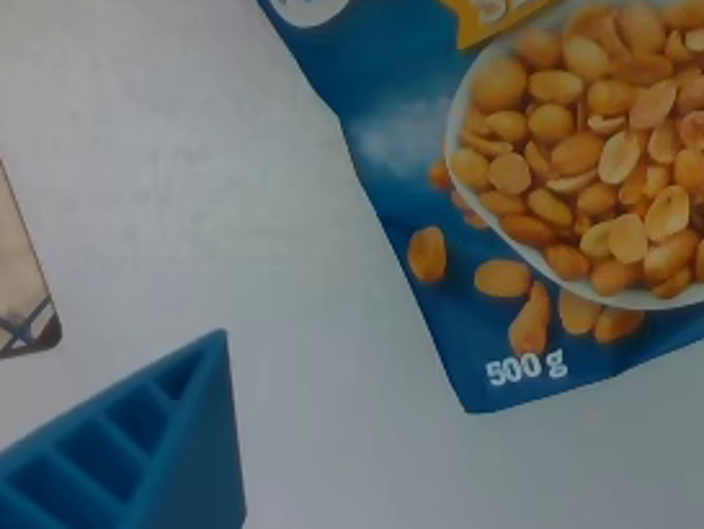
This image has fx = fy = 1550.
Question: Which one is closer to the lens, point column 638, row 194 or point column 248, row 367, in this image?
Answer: Point column 638, row 194

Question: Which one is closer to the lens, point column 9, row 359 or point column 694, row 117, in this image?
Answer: Point column 694, row 117

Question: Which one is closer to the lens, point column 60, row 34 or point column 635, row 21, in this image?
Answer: Point column 635, row 21

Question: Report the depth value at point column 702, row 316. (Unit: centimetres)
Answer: 37.6 cm

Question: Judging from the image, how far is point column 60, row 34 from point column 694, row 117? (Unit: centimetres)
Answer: 15.4 cm

